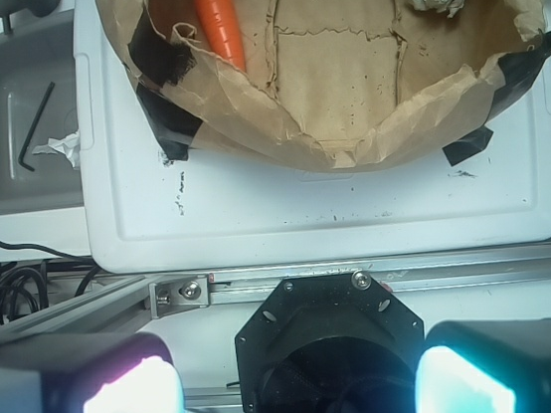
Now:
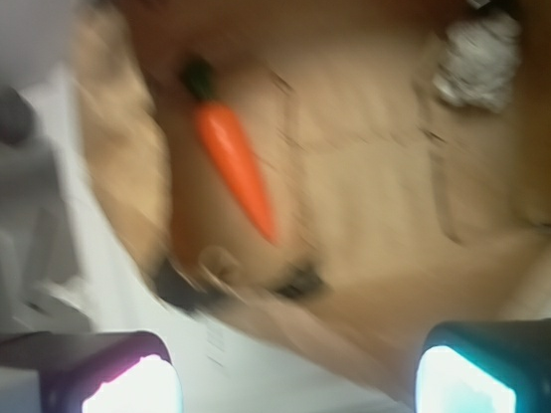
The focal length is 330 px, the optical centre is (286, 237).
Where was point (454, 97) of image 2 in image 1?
out of view
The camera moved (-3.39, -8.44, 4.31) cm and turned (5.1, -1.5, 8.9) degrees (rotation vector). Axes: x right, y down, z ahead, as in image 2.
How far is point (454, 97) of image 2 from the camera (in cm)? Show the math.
Same point in image 1: out of view, so can't triangulate
Depth ~ 22.4 cm
